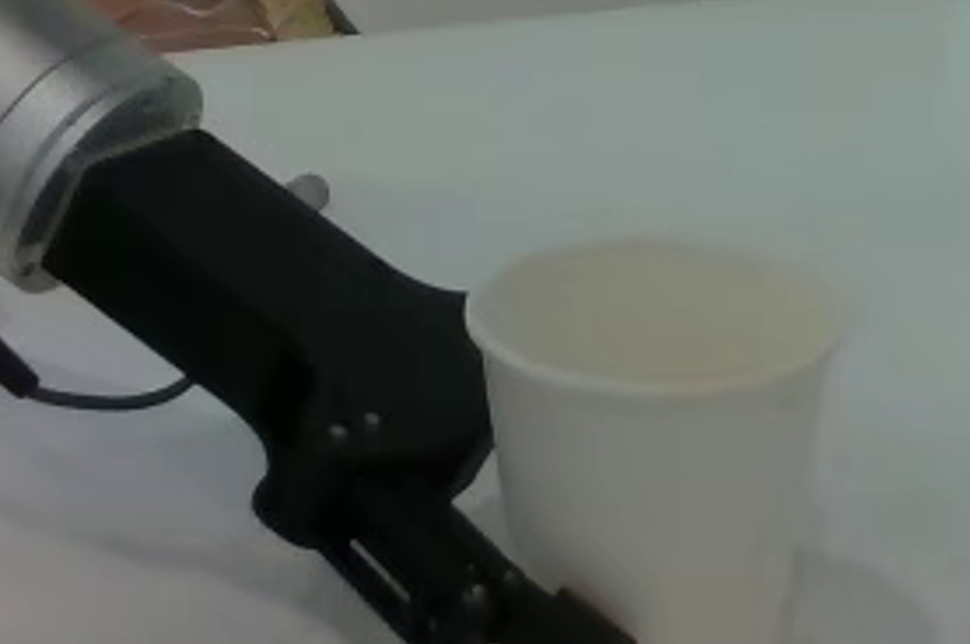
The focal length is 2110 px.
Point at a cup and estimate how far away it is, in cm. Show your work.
Pixel: (656, 467)
Opposite edges: (506, 507), (813, 452)
Size in pixels = √((813 - 506)² + (507 - 452)²) = 312 px
Actual size ≈ 5.7 cm
Depth = focal length × actual size / size in pixels = 2110 × 5.7 / 312 = 38.5 cm
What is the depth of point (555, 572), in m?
0.387
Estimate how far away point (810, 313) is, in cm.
40.2
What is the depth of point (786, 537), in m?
0.402
